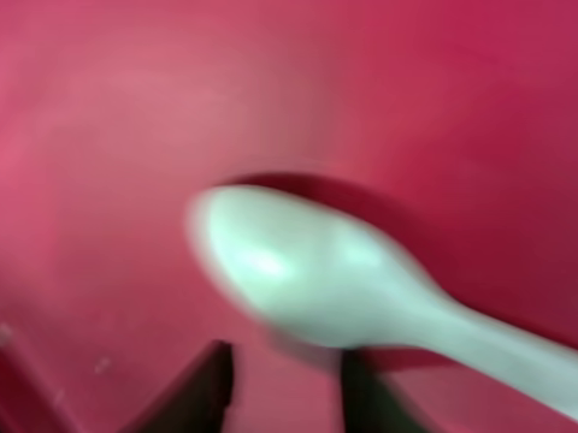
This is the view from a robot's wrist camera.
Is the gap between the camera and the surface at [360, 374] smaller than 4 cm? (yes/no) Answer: no
